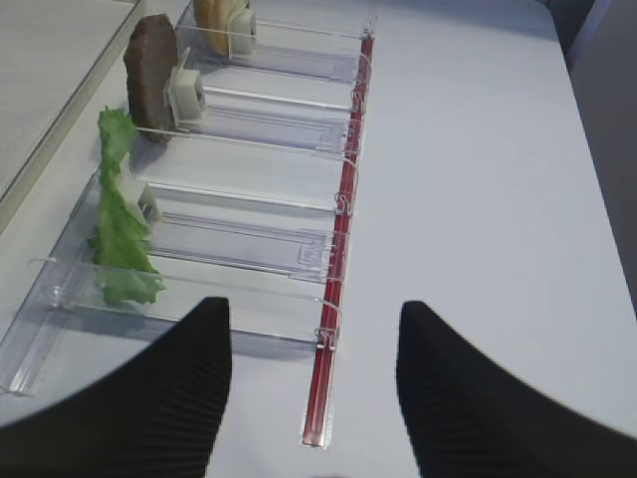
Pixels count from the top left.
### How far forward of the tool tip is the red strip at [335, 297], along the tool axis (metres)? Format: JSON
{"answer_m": 0.175}

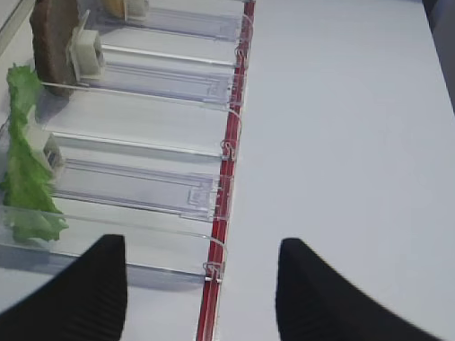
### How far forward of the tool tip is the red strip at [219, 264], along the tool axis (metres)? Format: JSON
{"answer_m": 0.154}

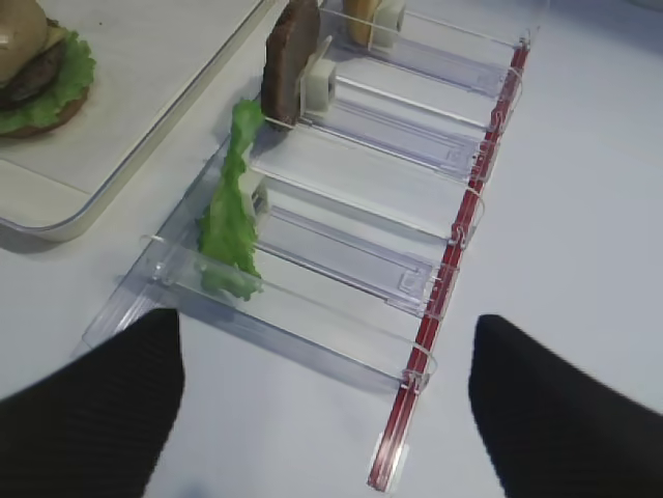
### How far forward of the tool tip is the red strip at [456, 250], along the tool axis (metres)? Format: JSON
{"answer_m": 0.212}

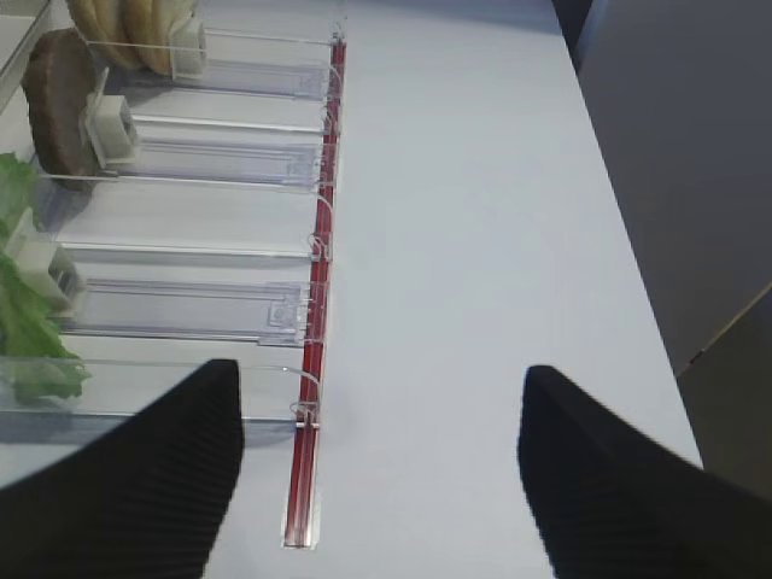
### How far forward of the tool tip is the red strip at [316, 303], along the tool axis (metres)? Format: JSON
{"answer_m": 0.205}

